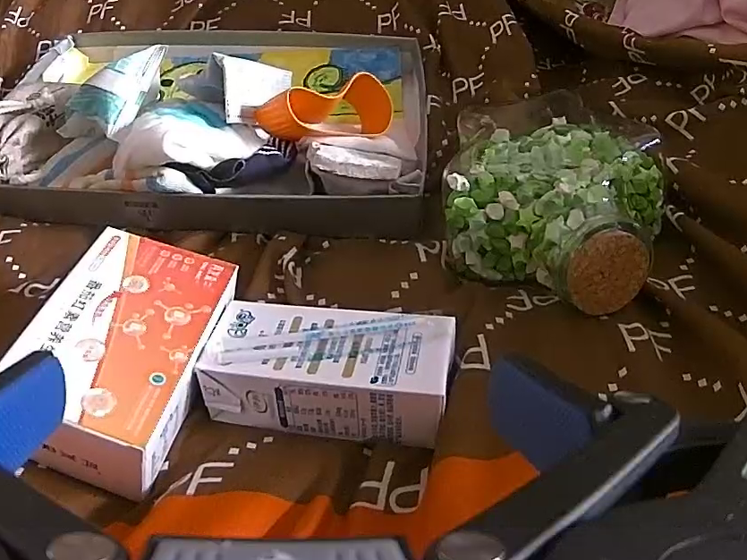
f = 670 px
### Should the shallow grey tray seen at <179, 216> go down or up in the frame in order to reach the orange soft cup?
Up.

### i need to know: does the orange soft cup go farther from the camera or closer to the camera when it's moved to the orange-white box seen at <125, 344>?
Closer.

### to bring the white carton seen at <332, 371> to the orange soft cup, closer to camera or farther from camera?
Farther.

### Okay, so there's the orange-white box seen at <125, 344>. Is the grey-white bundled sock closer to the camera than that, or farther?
Farther.

